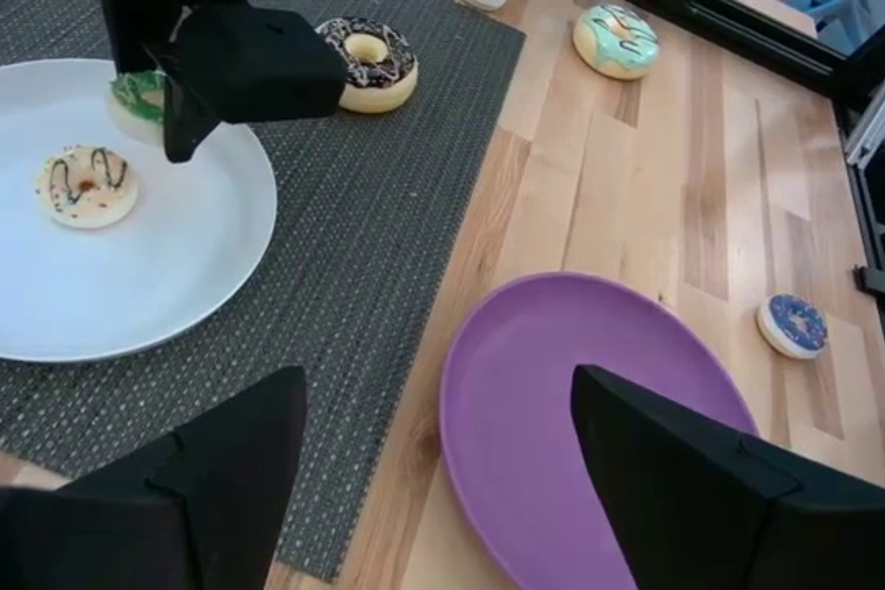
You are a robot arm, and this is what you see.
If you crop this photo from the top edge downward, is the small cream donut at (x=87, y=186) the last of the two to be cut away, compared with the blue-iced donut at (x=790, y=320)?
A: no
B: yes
A
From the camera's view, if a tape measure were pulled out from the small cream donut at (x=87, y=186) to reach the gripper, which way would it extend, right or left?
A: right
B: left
A
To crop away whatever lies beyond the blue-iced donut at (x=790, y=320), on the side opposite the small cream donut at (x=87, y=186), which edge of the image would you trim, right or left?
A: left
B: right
B
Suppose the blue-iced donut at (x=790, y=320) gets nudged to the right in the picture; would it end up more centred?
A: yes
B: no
B
